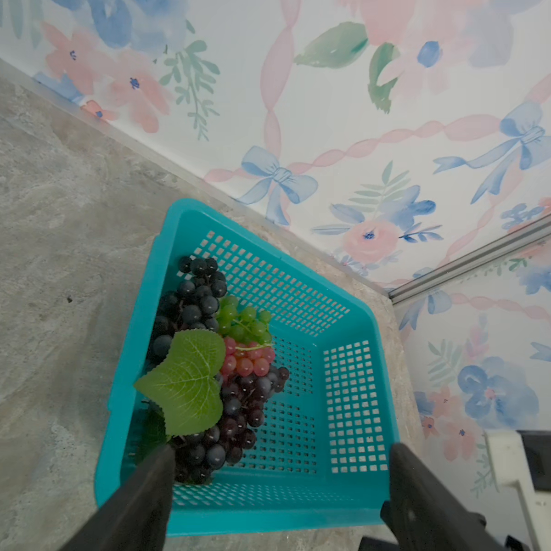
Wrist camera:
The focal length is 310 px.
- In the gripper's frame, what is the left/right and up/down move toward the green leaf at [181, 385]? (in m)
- Left: 0.076 metres, then down: 0.080 metres
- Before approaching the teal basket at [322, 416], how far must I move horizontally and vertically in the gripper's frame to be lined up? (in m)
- Right: 0.058 metres, then down: 0.288 metres
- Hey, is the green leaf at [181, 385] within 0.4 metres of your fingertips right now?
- Yes
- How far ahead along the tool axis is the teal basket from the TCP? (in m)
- 0.264 metres
